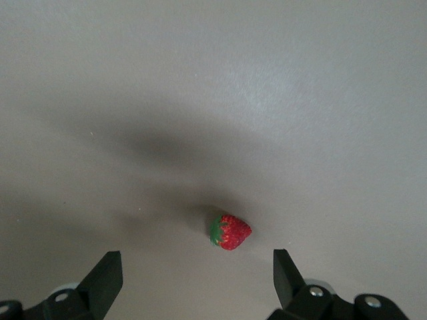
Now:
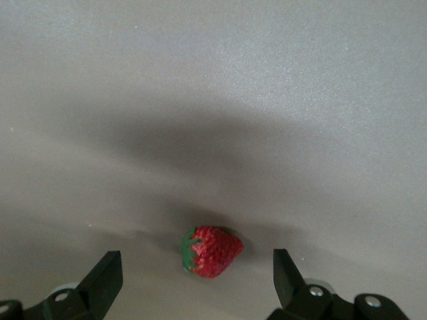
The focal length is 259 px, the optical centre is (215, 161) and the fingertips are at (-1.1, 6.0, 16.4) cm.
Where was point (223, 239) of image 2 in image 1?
[240, 224]
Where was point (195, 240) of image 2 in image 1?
[223, 223]
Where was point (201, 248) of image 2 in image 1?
[227, 228]
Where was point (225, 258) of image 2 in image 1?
[242, 236]
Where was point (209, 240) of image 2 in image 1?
[232, 224]
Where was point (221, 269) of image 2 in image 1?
[238, 244]
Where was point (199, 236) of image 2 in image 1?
[225, 220]
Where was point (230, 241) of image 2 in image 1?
[244, 225]
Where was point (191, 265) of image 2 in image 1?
[218, 239]
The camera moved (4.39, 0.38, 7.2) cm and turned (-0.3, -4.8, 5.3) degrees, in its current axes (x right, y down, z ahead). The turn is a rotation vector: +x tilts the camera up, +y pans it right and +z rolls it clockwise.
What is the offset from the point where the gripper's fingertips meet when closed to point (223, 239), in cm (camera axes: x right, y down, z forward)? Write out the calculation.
Match in image 1: (240, 224)
Lens distortion: small
Corrected for the turn = (240, 224) rotated by (0.3, 4.8, -5.3) degrees = (268, 220)
Parallax in x = 268 - 223 = 45 px
Pixels from centre = 268 - 215 = 53 px
Depth = (focal length * move right - pixels from centre * move ahead) / parallax = (259 * 4.39 - 53 * 7.2) / 45 = (1137.01 - 381.6) / 45 = 755.41 / 45 = 16.8 cm
Right of the camera = (x - centre x) * depth / focal length = (223 - 215) * 16.8 / 259 = 0.5 cm
Down from the camera = (y - centre y) * depth / focal length = (239 - 161) * 16.8 / 259 = 5.1 cm
Offset = (right, down, depth) - fingertips = (0.5, 5.1, 16.8) - (-1.1, 6.0, 16.4) = (1.6, -0.9, 0.4) cm
Between the fingers? maybe
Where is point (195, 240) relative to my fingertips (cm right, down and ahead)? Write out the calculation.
Match in image 1: (223, 223)
Lens distortion: small
Corrected for the turn = (223, 223) rotated by (0.3, 4.8, -5.3) degrees = (250, 220)
Parallax in x = 250 - 195 = 55 px
Pixels from centre = 250 - 215 = 35 px
Depth = (focal length * move right - pixels from centre * move ahead) / parallax = (259 * 4.39 - 35 * 7.2) / 55 = (1137.01 - 252) / 55 = 885.01 / 55 = 16.1 cm
Right of the camera = (x - centre x) * depth / focal length = (195 - 215) * 16.1 / 259 = -1.2 cm
Down from the camera = (y - centre y) * depth / focal length = (240 - 161) * 16.1 / 259 = 4.9 cm
Offset = (right, down, depth) - fingertips = (-1.2, 4.9, 16.1) - (-1.1, 6.0, 16.4) = (-0.1, -1.1, -0.3) cm
Between the fingers? maybe
